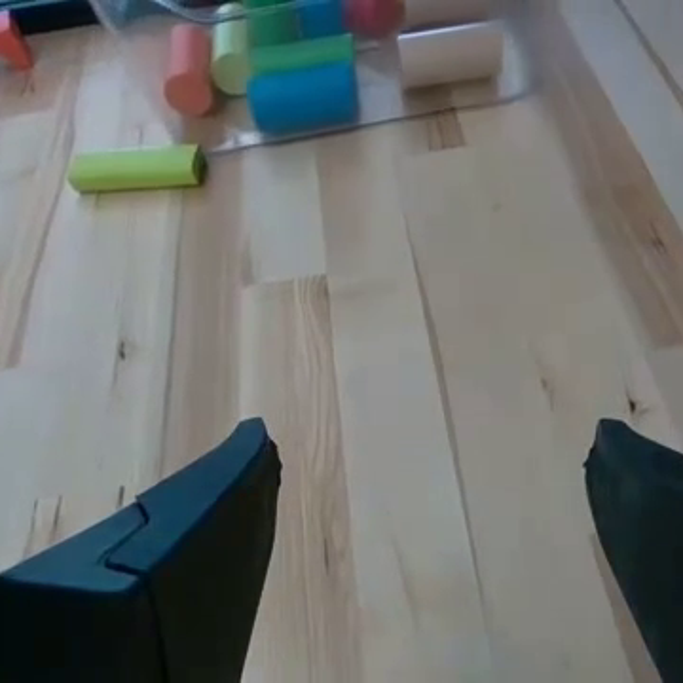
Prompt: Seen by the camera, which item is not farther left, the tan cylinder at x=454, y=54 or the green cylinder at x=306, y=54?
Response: the tan cylinder

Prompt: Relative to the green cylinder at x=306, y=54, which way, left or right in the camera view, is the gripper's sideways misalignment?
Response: right

